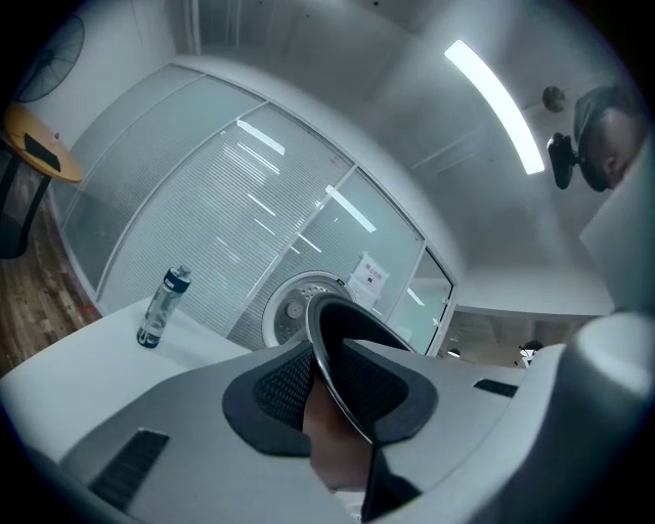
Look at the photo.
Operator: Which of the spot at (317, 339) and the spot at (340, 202) is at the greater distance from the camera?
Robot: spot at (340, 202)
Operator: Quick one: depth of the spot at (406, 308)? In m, please. Leave out the unit.
Robot: 1.50
Operator: For this image, determine the depth of the spot at (350, 254). In m, please. Leave out the unit.
Robot: 1.23
